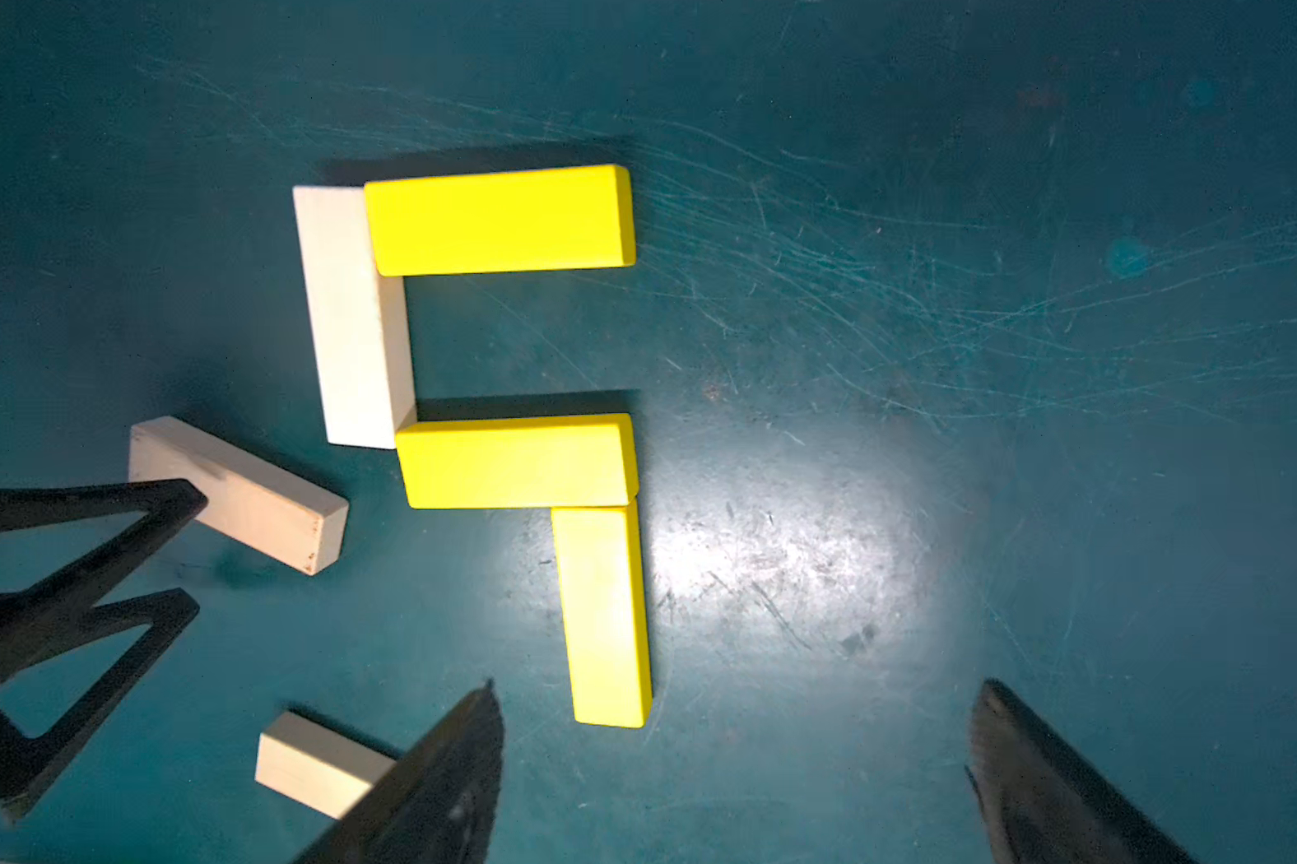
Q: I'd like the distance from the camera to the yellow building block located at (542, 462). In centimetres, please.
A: The yellow building block located at (542, 462) is at a depth of 20.1 cm.
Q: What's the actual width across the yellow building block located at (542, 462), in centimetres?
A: The true width of the yellow building block located at (542, 462) is 3.1 cm.
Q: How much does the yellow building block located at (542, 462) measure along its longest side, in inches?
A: Judging from the image, the yellow building block located at (542, 462) is about 3.5 in long.
